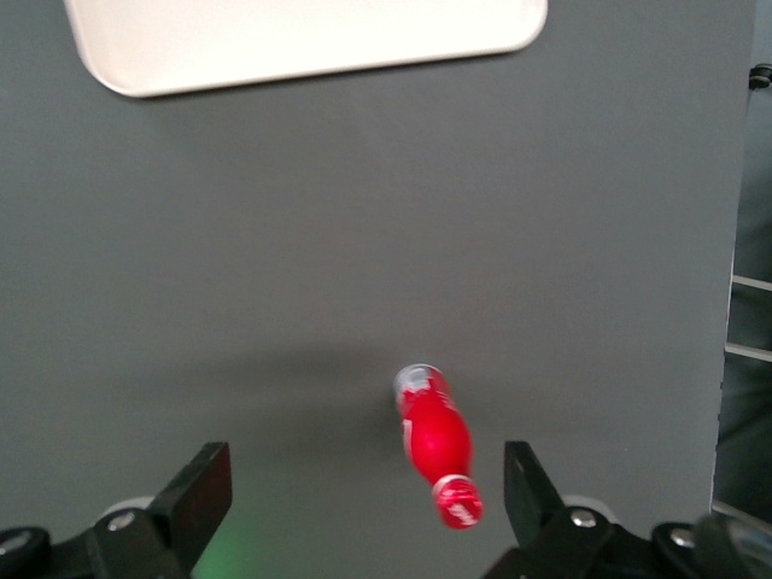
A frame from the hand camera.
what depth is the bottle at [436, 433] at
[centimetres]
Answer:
36.5
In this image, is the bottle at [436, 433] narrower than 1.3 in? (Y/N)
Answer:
N
